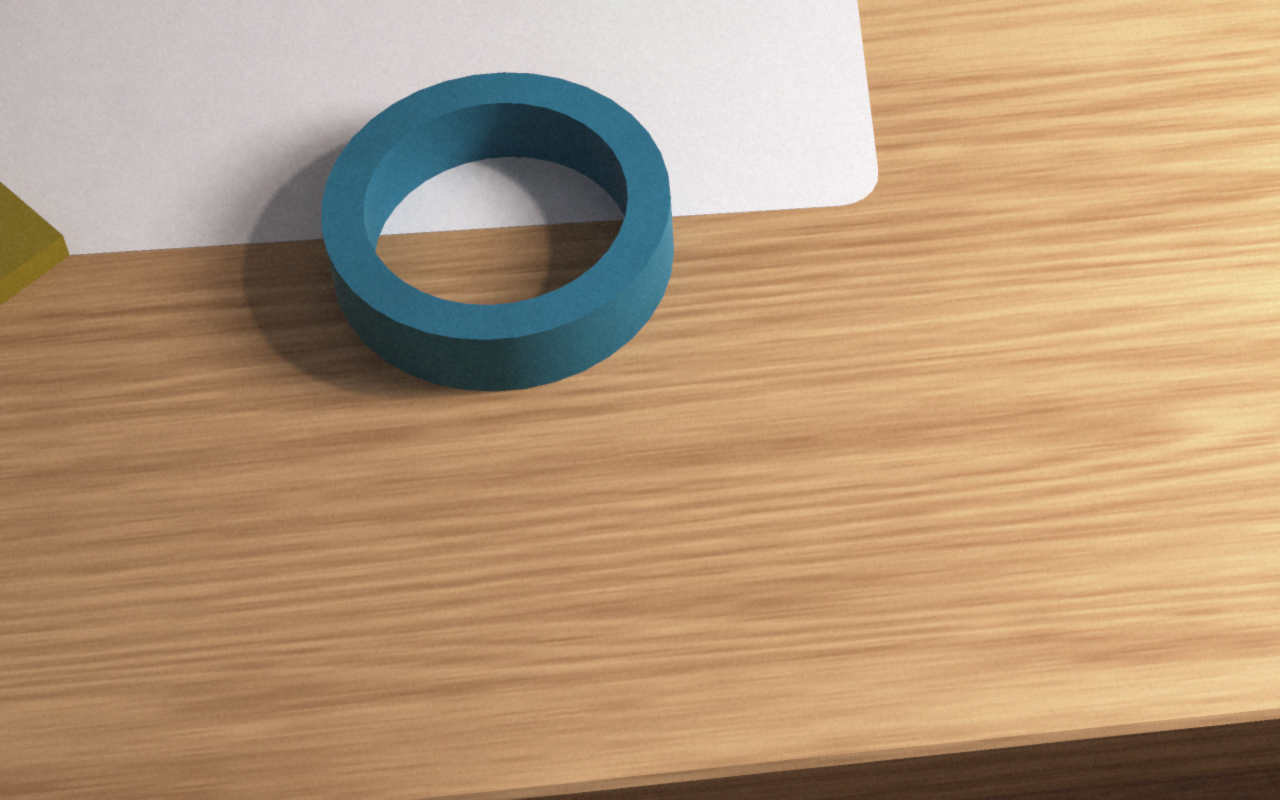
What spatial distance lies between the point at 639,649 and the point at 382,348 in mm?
122

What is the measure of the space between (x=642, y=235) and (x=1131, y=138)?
0.513 ft

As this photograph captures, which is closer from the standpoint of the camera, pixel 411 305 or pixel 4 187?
pixel 411 305

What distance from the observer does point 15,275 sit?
809 mm

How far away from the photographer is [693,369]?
2.578ft

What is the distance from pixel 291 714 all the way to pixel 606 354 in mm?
140

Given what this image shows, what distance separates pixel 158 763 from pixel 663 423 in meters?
0.168

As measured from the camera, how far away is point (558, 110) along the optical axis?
2.671 feet

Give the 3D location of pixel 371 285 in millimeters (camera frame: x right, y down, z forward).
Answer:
(-75, -32, 778)

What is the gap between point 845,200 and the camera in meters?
0.820

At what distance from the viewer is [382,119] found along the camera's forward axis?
816mm

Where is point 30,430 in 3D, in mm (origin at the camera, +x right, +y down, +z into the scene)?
(-172, 9, 784)

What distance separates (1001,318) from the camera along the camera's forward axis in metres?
0.791

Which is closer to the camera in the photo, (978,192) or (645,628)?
(645,628)

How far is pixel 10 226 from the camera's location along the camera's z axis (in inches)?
32.18

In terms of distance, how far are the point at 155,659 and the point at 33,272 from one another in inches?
5.53

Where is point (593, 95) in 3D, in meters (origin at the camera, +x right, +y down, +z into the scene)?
(-0.014, -0.090, 0.817)

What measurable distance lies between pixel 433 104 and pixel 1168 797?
82.7cm

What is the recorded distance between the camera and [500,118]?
0.823 m

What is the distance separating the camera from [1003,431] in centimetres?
76.7
